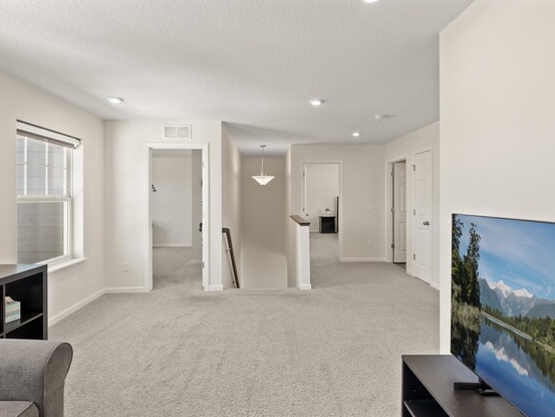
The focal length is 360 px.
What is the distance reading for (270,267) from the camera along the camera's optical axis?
965 centimetres

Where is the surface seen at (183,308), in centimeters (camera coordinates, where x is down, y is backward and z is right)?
(119, -425, -112)

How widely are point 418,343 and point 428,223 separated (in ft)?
9.37

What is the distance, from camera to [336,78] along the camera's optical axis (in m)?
3.34

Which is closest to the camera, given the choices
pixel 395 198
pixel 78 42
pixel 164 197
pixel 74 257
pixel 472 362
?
pixel 472 362

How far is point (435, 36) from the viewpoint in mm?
2449

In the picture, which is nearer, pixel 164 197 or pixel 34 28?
pixel 34 28

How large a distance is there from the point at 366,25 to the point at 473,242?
1.52 meters

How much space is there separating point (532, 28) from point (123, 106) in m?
3.99

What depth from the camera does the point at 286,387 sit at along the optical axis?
2427 millimetres

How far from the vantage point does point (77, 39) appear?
250 centimetres

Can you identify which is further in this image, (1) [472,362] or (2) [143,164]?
(2) [143,164]

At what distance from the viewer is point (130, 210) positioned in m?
5.06

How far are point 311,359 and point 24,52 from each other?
10.6 feet

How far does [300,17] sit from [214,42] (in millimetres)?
692

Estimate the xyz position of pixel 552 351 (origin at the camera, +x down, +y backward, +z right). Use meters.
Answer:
(0.46, -1.14, 0.88)

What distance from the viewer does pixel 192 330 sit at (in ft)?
11.6

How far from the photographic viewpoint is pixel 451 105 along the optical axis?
224 centimetres

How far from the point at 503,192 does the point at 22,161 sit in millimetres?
4084

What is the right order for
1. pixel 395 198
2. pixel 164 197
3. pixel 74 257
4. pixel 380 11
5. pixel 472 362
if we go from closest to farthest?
pixel 472 362
pixel 380 11
pixel 74 257
pixel 395 198
pixel 164 197

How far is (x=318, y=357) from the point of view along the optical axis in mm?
2896

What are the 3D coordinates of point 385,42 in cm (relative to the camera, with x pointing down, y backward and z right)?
(-118, -256, 77)

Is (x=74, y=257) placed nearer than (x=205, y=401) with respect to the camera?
No
